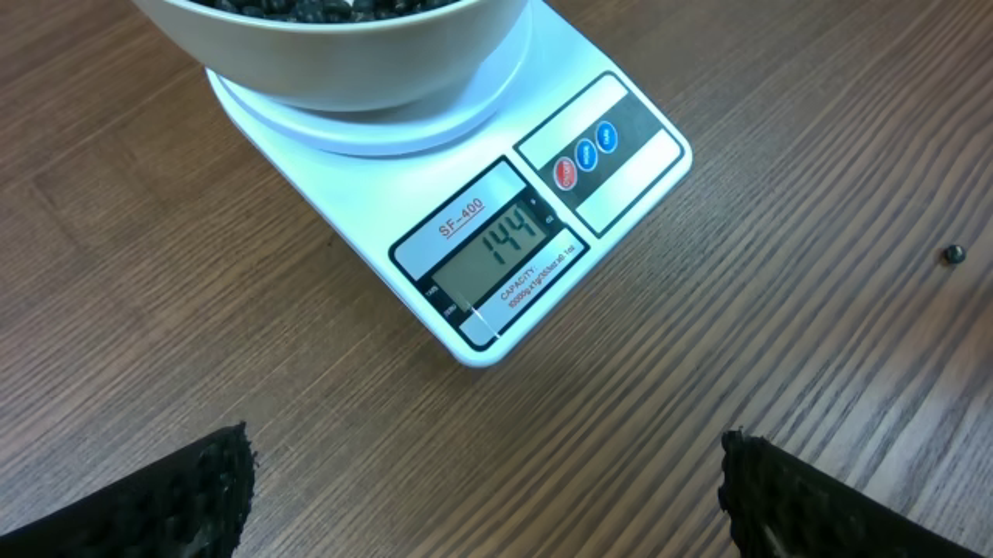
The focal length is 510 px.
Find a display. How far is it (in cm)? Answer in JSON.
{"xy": [498, 248], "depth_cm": 20.9}
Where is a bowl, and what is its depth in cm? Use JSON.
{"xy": [329, 67], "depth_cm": 14.5}
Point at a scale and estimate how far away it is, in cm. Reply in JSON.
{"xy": [484, 185], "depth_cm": 21.4}
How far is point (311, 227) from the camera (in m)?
0.223
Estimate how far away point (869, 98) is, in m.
0.289
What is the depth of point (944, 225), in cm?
26.9
